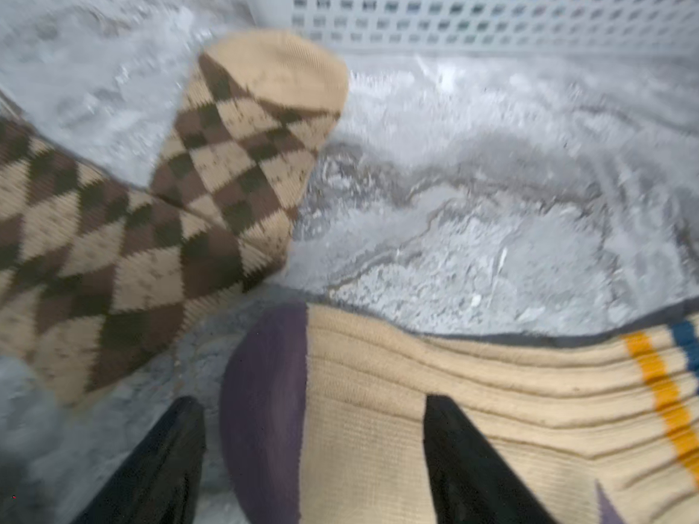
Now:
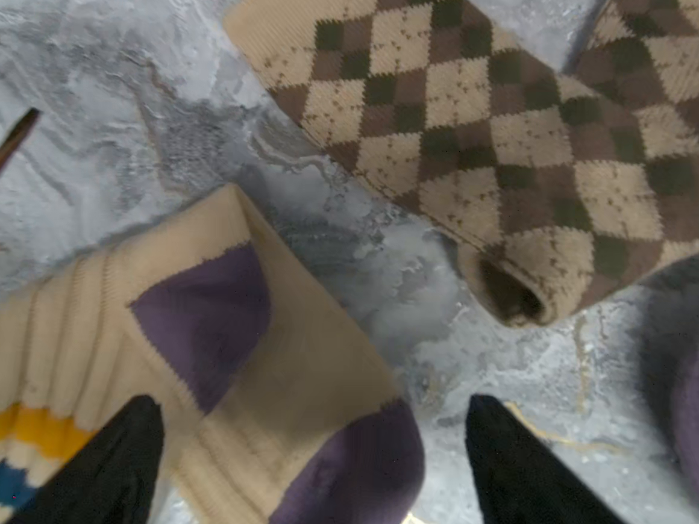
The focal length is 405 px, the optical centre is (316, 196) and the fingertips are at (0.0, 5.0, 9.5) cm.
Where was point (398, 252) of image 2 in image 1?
[7, 381]
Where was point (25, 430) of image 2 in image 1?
out of view
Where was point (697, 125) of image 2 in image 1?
[221, 205]
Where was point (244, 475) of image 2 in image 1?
out of view
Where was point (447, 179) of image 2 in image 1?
[10, 304]
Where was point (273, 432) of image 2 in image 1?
out of view
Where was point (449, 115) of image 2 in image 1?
[41, 246]
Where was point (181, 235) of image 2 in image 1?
out of view
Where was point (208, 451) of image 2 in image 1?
out of view
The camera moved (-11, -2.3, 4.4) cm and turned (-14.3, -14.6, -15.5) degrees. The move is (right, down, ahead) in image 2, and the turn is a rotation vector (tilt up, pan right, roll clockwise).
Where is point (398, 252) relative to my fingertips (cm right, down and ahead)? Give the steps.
Match in image 1: (7, 381)
Lens distortion: small
Corrected for the turn = (7, 381) rotated by (14.3, 14.6, 15.5) degrees = (139, 195)
Parallax in x = 139 - 398 = -259 px
Pixels from centre = 139 - 316 = -177 px
Depth = (focal length * move right - pixels from centre * move ahead) / parallax = (405 * (-11) - (-177) * 4.4) / (-259) = (-4455 - (-778.8)) / (-259) = -3676.2 / (-259) = 14.2 cm
Right of the camera ≈ 2.9 cm
Down from the camera ≈ 1.8 cm
Offset = (right, down, depth) - fingertips = (2.9, 1.8, 14.2) - (0.0, 5.0, 9.5) = (2.9, -3.2, 4.7) cm
If I closed now, would that point be between the fingertips? no
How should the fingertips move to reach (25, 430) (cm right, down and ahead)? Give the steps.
Match in image 1: out of view, so can't triangulate
Depth by eye ≈ 12.8 cm
Right of the camera ≈ -9.2 cm
Down from the camera ≈ 7.0 cm
Offset = (right, down, depth) - fingertips = (-9.2, 7.0, 12.8) - (0.0, 5.0, 9.5) = (-9.2, 2.0, 3.3) cm
If I closed now, would that point be between the fingertips? no
